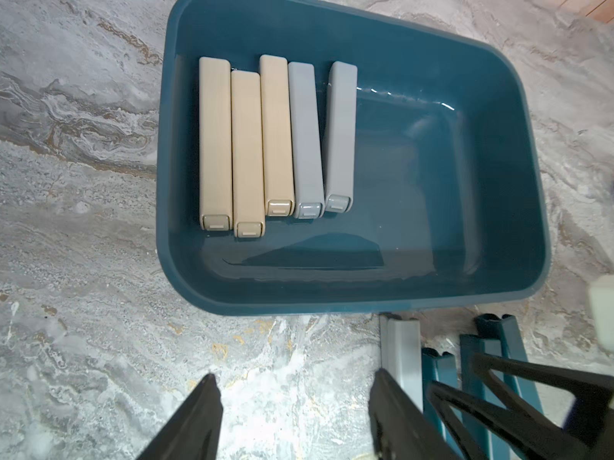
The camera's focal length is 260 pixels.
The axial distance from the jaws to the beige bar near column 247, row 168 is 16cm.
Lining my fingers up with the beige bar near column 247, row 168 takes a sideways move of 4cm left.
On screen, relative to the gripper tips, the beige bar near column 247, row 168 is higher.
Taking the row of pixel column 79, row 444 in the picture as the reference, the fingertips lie above it.
